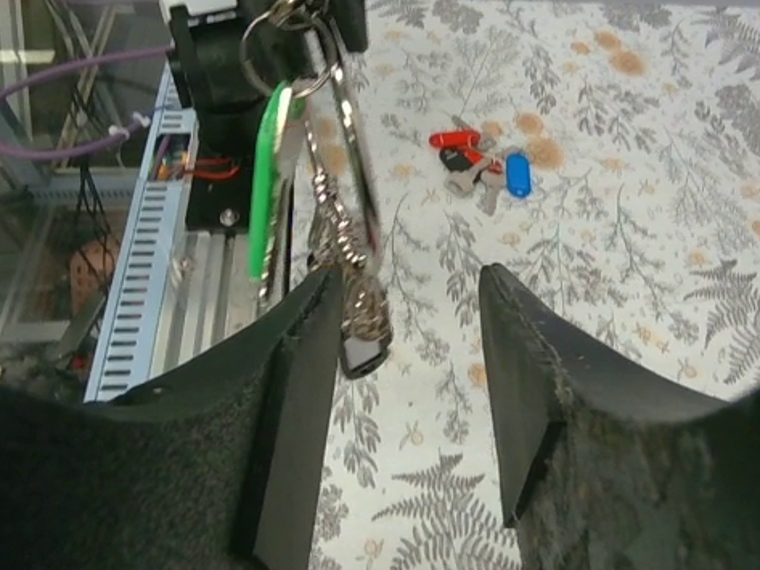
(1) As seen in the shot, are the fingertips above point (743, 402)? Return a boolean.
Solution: true
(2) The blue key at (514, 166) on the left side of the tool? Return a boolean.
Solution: false
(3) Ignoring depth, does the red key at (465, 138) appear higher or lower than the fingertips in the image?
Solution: higher
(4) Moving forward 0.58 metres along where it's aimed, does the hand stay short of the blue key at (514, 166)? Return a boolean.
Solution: false
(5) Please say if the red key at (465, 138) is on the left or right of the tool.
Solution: right
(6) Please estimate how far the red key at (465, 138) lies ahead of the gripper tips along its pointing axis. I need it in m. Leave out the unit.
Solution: 0.341
